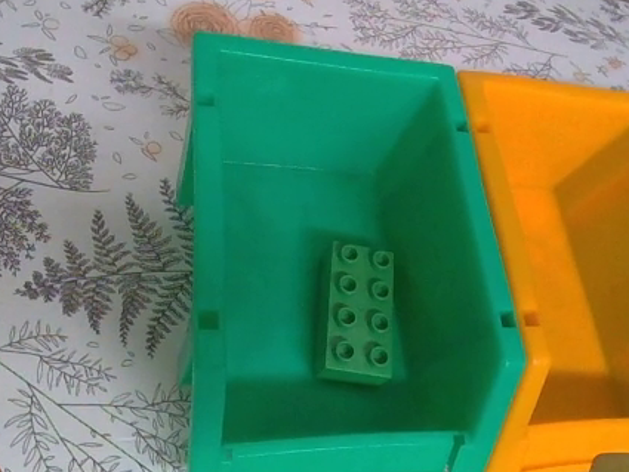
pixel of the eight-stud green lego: (355, 311)
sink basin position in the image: No sink basin in view
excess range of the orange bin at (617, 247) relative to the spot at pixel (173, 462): 9.0 cm
